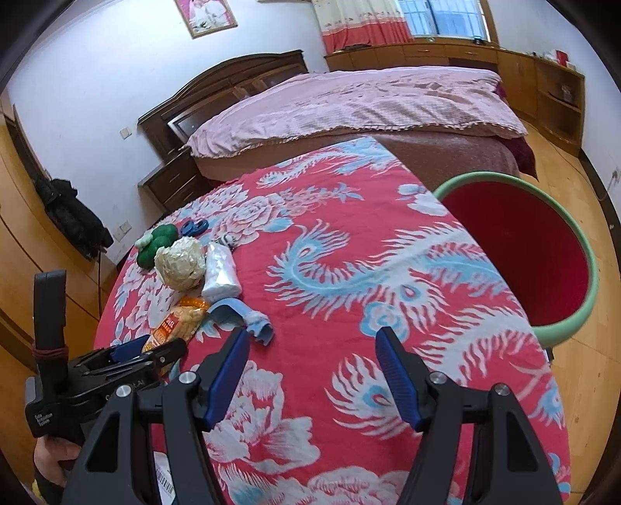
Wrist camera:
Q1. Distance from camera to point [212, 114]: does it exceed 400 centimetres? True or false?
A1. false

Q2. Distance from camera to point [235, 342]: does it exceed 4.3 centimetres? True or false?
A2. true

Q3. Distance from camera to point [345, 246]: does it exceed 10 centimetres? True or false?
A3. true

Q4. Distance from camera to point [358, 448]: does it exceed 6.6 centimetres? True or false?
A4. true

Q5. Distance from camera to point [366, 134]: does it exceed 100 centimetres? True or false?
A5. false

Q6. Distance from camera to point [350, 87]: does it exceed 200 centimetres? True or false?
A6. false

